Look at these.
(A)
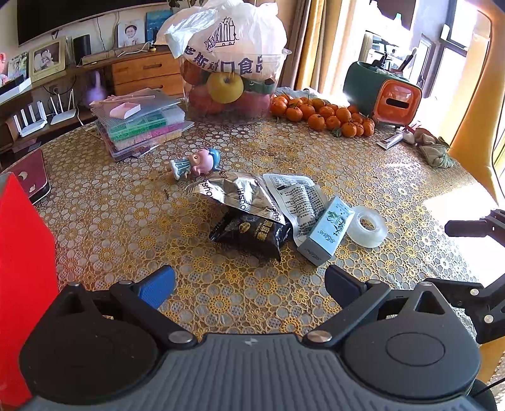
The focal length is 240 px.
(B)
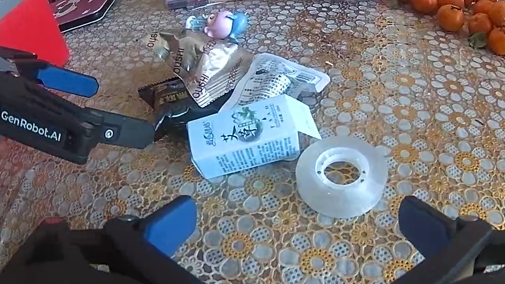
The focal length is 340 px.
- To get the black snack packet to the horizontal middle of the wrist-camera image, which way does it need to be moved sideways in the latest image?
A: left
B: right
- B
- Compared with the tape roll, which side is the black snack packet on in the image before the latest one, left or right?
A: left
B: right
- A
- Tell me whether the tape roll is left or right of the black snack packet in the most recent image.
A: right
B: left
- A
